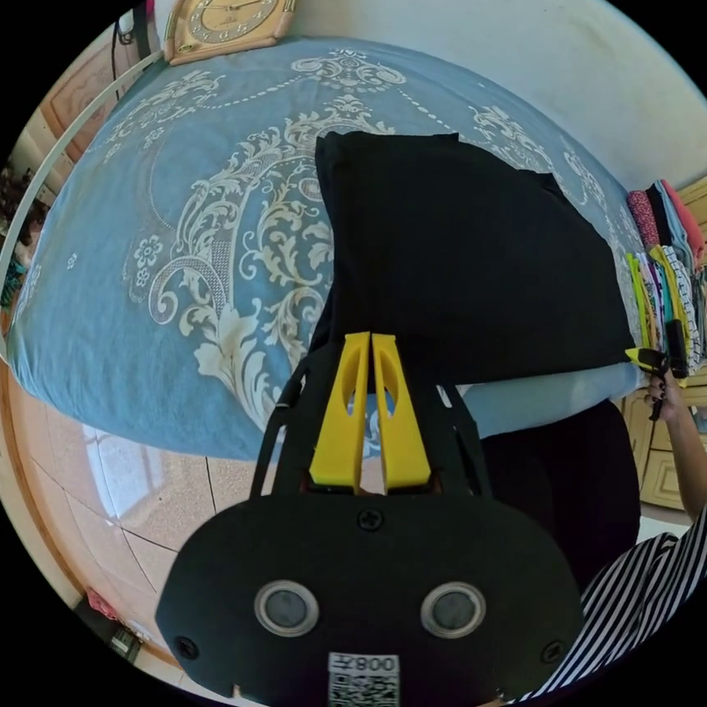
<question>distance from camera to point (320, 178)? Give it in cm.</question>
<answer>25.7 centimetres</answer>
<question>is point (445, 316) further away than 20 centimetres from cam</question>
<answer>yes</answer>
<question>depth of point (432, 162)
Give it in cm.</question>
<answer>28.6 centimetres</answer>
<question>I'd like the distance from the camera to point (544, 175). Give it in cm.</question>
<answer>34.2 centimetres</answer>
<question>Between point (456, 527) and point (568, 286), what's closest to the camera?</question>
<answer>point (456, 527)</answer>
